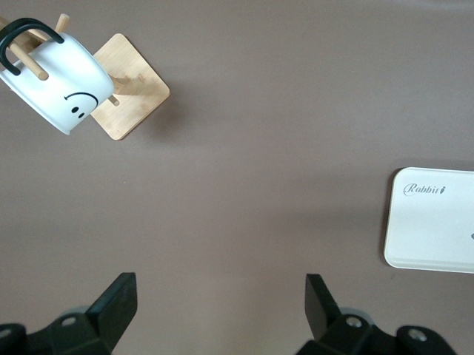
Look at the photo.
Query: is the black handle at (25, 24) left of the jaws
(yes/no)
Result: Yes
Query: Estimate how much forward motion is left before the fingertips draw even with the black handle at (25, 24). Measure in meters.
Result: Still 0.137 meters.
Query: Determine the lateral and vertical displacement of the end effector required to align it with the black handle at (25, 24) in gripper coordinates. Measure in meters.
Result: Move 0.202 meters to the left and 0.206 meters up.
